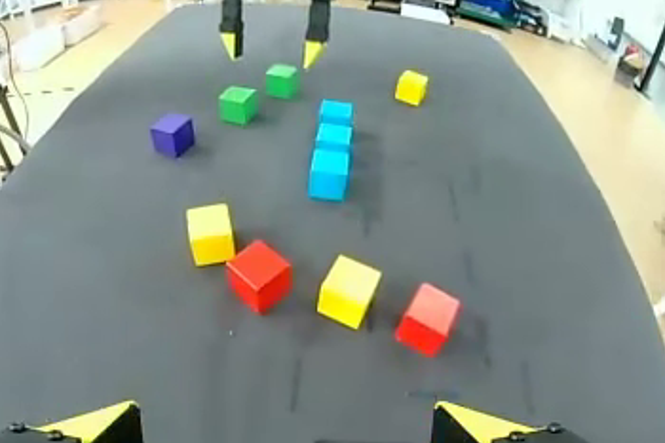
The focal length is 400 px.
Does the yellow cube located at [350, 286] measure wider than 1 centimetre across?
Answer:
Yes
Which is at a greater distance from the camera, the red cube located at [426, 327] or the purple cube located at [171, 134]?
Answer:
The purple cube
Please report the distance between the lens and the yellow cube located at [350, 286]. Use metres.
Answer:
Approx. 0.247 metres
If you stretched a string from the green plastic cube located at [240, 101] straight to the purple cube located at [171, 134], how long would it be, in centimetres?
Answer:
Approx. 8.3 centimetres
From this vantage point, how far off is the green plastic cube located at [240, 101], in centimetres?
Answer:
Approx. 38.1 centimetres
